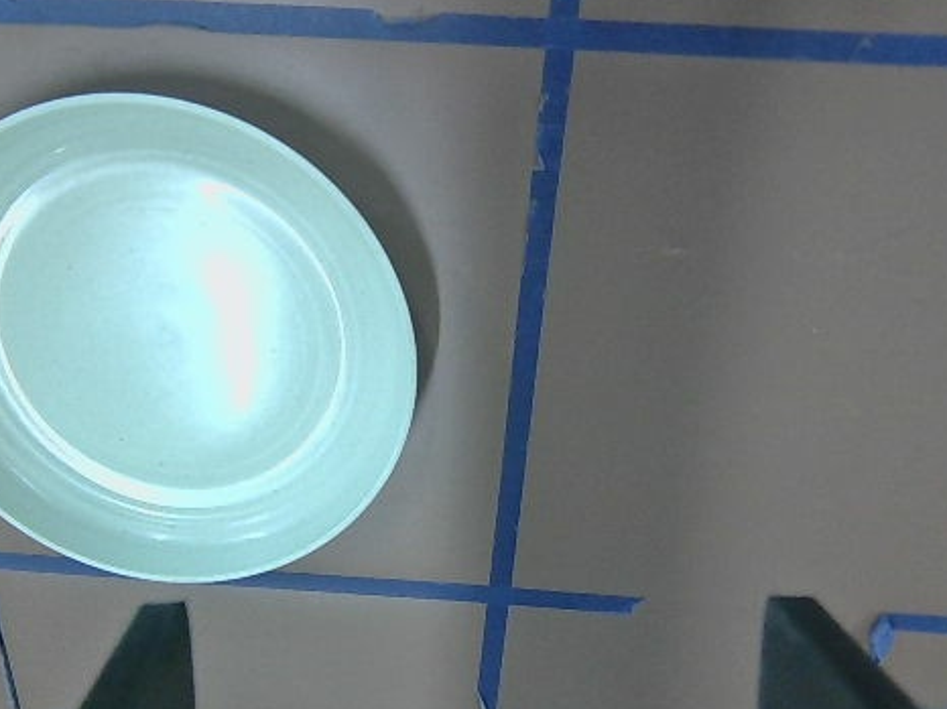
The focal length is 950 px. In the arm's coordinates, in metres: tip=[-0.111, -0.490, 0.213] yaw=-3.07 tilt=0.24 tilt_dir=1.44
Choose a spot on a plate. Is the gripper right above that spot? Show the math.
Plate: pixel (153, 330)
Going straight down, the gripper lands at: (476, 250)
Gap right in the image ≈ -0.123 m
Gap up in the image ≈ -0.029 m
Image right, in the arm's axes = (cos(yaw), sin(yaw)) = (cos(-3.07), sin(-3.07)) = (-0.997, -0.072)
Image up, in the arm's axes = (-sin(yaw), cos(yaw)) = (0.072, -0.997)
Move = gap right × image right + gap up × image up = -0.123 × (-0.997, -0.072) + (-0.029) × (0.072, -0.997) = (0.121, 0.038) m
Target = tip + move = (-0.111, -0.490) + (0.121, 0.038) = (0.010, -0.452) m
Distance to move = √(0.121² + 0.038²) = 0.127 m
Lined up (within 0.02 m)? 0.127 ≥ 0.02, so no
